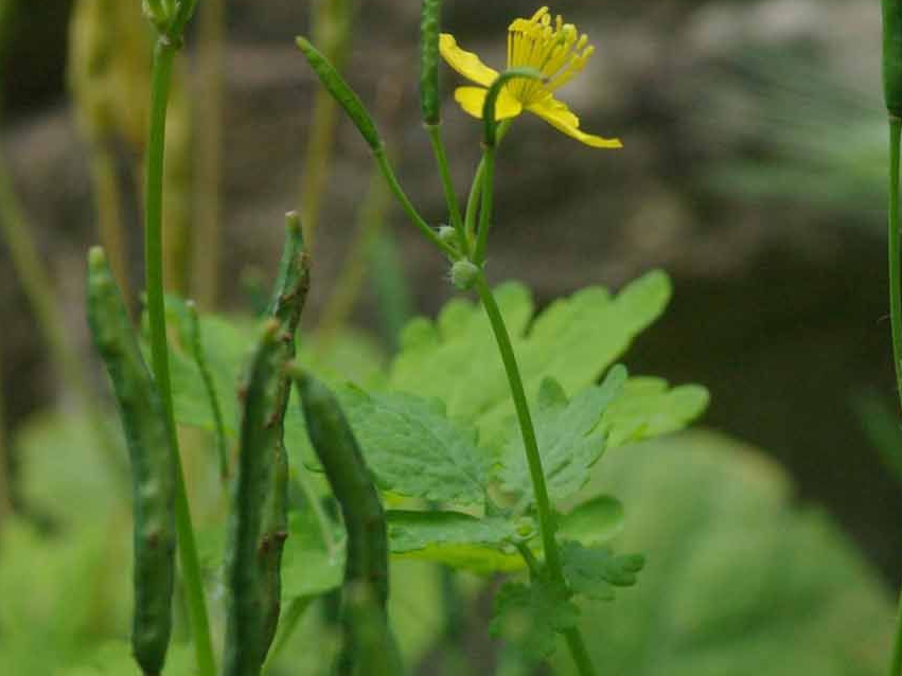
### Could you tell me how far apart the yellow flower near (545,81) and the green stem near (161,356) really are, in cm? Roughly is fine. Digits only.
4

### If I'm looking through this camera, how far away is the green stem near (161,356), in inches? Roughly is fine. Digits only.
9

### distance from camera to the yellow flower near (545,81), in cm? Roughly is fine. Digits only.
22

